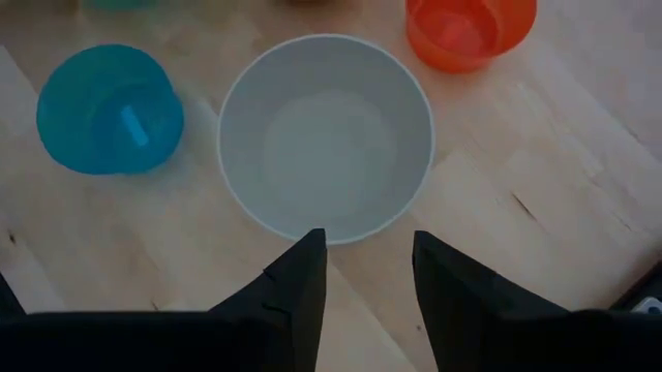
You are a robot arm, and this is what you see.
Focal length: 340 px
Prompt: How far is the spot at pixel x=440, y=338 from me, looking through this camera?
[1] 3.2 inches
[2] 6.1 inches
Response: 1

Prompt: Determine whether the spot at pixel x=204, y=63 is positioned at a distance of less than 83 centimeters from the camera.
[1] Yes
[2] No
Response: 1

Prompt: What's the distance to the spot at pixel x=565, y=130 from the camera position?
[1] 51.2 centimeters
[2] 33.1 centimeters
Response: 2

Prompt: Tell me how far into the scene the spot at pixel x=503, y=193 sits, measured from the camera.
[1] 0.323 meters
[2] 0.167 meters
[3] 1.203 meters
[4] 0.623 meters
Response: 1

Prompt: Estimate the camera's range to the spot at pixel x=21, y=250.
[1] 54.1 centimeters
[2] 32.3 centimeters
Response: 2

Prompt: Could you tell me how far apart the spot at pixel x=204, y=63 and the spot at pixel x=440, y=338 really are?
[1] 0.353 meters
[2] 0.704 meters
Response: 1

